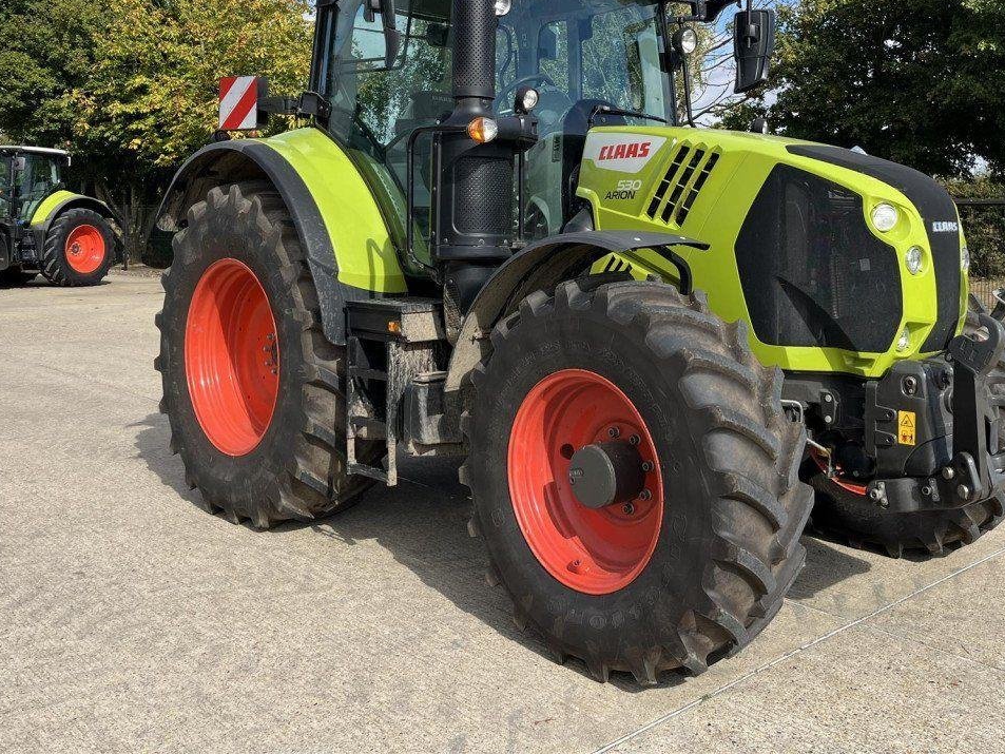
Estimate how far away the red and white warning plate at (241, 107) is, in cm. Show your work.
Edge pixels: (238, 76), (238, 131)
Actual span ≈ 26.3 cm
Span in pixels = 131 − 76 = 55 px
Focal length ≈ 980 px
Depth = focal length × actual span / span in pixels = 980 × 26.3 / 55 = 468.6 cm
